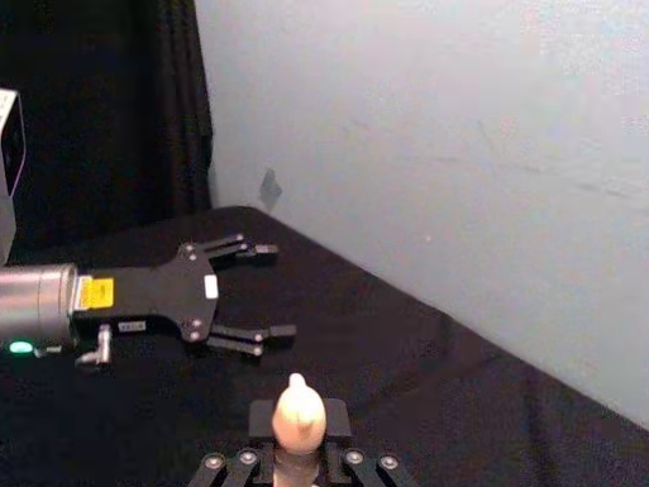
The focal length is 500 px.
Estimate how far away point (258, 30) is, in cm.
71.8
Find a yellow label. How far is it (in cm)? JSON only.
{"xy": [98, 289], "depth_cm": 34.2}
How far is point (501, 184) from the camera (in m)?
0.45
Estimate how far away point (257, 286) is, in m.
0.63
